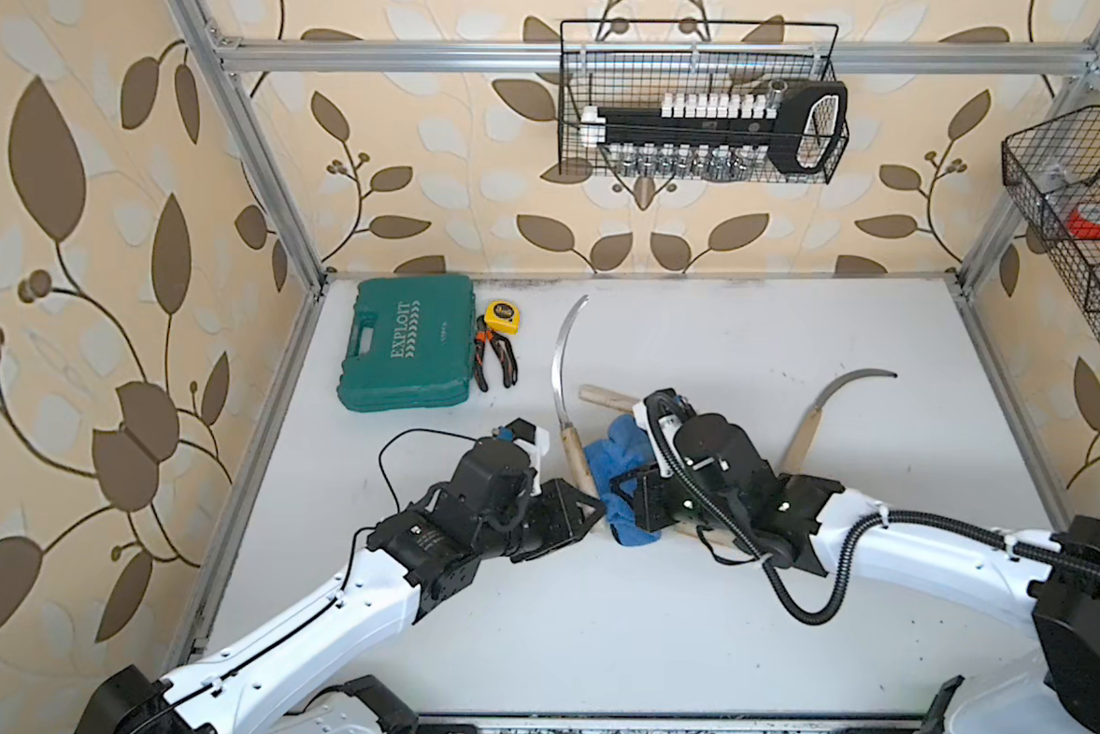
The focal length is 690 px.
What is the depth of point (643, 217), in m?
1.161
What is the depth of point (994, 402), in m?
1.071
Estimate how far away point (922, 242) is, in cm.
120.0
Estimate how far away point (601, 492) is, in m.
0.812
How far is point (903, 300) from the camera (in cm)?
119.1
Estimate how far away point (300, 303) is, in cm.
125.9
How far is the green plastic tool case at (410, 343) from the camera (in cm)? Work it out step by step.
Endpoints: (346, 343), (475, 343)
Real span: about 21.2 cm
Apparent span = 475 - 346 = 129 px
Depth = focal length * real span / apparent span = 690 * 21.2 / 129 = 113.4 cm
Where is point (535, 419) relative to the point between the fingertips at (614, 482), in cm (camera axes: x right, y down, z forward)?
-9.0, -8.1, -5.1
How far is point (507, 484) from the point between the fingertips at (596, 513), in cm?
20.3
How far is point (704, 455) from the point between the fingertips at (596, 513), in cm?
22.0
